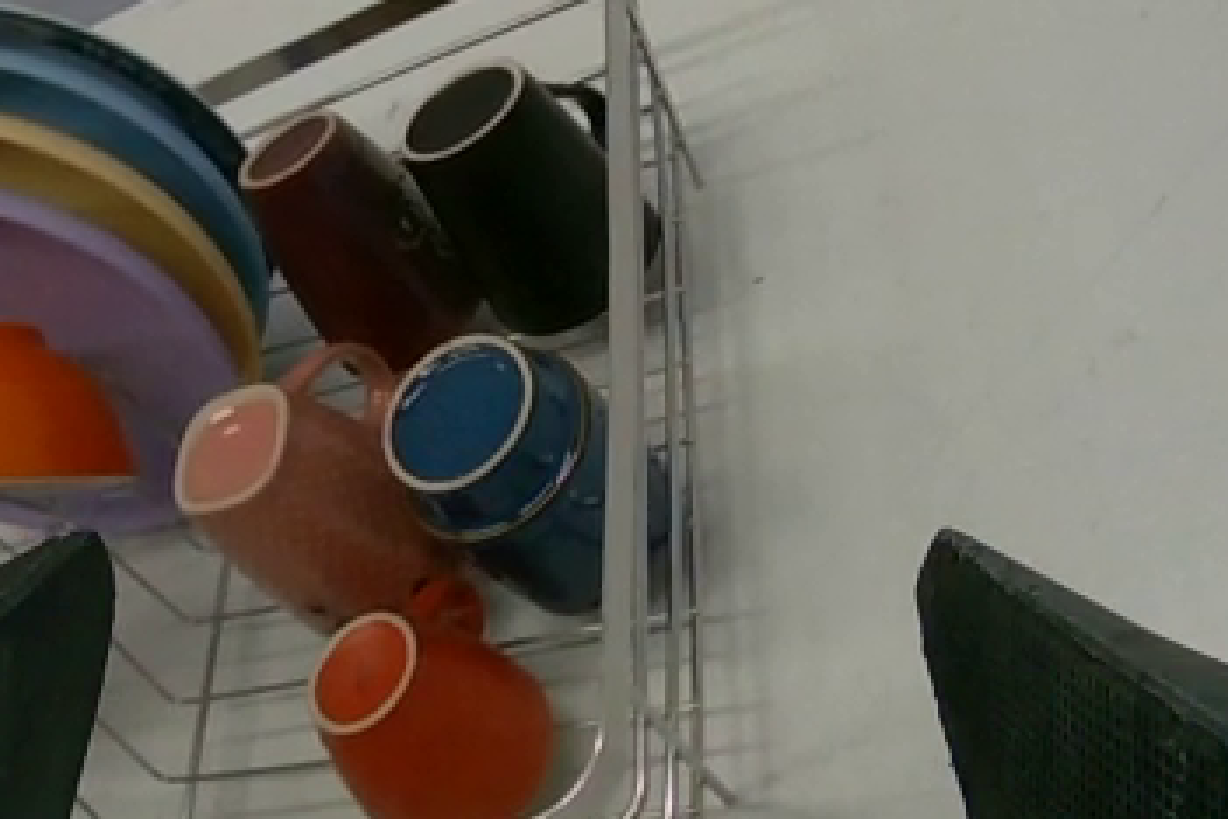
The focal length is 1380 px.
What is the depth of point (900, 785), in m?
0.380
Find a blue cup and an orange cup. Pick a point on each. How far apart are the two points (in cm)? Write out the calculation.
Blue cup: pixel (495, 432), depth ≈ 38.1 cm
Orange cup: pixel (432, 722), depth ≈ 38.3 cm
Gap across the image ≈ 8.3 cm
Depth gap = 38.3 - 38.1 = 0.2 cm
Straight-line distance = √(gap across the image² + depth gap²) = √(8.3² + 0.2²) = 8.3 cm
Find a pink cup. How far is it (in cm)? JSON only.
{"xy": [292, 491], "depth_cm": 40.9}
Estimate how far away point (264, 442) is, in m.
0.412
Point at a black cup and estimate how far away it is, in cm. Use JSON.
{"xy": [509, 169], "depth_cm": 44.6}
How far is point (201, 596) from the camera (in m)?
0.559
